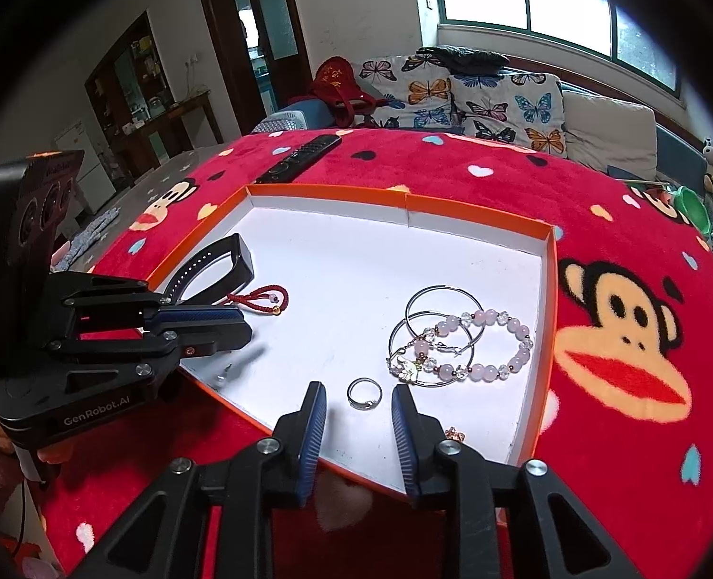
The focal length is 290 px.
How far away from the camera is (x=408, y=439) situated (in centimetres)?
8.1

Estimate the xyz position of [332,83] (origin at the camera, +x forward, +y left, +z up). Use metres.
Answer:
(1.256, 0.122, 1.088)

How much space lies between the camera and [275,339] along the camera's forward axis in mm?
180

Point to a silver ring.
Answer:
(364, 392)

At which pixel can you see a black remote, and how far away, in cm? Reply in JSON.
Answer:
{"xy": [298, 158], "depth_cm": 34.4}

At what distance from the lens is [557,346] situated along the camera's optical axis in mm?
145

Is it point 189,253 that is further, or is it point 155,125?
point 155,125

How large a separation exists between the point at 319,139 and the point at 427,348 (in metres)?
0.354

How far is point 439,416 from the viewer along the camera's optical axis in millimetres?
131

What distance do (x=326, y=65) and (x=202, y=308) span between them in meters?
1.736

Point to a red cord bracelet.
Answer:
[265, 300]

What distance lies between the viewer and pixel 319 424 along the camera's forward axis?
0.338 ft

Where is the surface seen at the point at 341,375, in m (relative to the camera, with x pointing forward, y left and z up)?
(0.156, 0.008, -0.048)

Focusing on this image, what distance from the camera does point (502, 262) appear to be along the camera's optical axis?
191mm

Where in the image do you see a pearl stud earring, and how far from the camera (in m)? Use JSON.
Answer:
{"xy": [223, 375], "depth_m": 0.168}

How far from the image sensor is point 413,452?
7.5 cm

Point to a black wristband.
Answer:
[223,266]

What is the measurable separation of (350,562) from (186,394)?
14.3 cm

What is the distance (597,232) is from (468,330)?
193 millimetres

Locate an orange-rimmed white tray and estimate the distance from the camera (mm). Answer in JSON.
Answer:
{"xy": [551, 289], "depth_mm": 144}

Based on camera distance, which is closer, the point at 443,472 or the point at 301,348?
the point at 443,472

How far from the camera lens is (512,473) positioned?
62mm

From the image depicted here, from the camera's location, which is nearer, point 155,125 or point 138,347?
point 138,347
